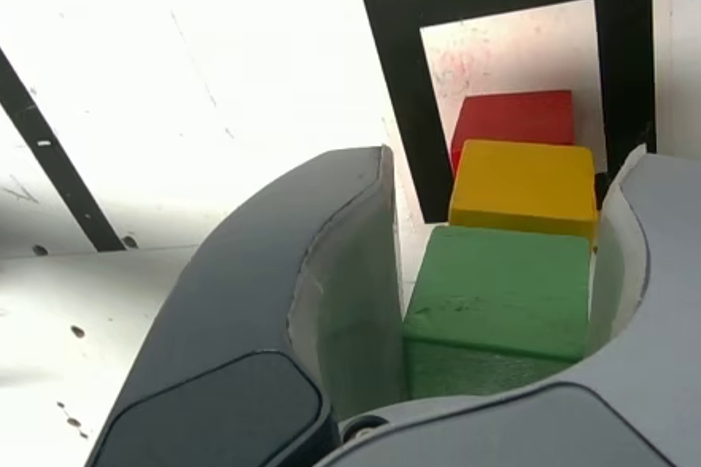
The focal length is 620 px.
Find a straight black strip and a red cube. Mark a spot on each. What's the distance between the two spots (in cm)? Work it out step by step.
Straight black strip: at (21, 115), depth ≈ 29.5 cm
Red cube: at (514, 118), depth ≈ 21.8 cm
Difference across the image ≈ 22.0 cm
Depth difference = 29.5 − 21.8 = 7.7 cm
Distance = √(difference across the image² + depth difference²) = √(22.0² + 7.7²) = 23.3 cm
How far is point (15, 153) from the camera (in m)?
0.311
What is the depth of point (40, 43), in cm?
26.8
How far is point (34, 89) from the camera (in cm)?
28.4
